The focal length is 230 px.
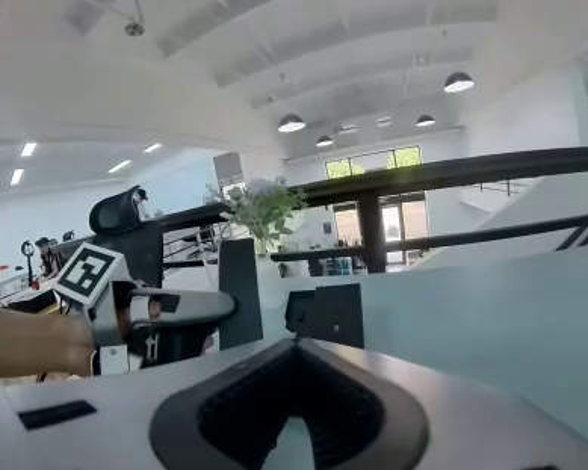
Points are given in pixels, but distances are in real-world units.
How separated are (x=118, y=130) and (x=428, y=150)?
762.0 centimetres

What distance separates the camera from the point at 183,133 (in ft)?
13.648

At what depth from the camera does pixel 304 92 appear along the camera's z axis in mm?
4975

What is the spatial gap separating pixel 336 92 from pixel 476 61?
3445 millimetres

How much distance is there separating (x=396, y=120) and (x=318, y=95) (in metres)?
2.418

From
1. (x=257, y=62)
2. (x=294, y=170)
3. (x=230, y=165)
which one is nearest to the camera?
(x=257, y=62)

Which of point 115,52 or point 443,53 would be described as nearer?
point 115,52

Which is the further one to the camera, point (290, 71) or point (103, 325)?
point (290, 71)

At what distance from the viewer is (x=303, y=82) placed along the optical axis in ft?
15.324

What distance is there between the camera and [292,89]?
4.920m

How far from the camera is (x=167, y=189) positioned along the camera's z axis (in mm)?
6047

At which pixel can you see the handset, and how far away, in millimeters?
(241, 293), 249 millimeters

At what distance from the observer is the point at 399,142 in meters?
6.260

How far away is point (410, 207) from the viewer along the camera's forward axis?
21.072ft

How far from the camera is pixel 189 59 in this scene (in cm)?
339.3

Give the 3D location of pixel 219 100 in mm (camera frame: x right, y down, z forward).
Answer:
(-1702, -3041, 4601)

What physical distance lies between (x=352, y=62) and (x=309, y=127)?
8.453 feet

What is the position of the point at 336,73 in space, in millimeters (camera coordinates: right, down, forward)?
(930, -3623, 4398)
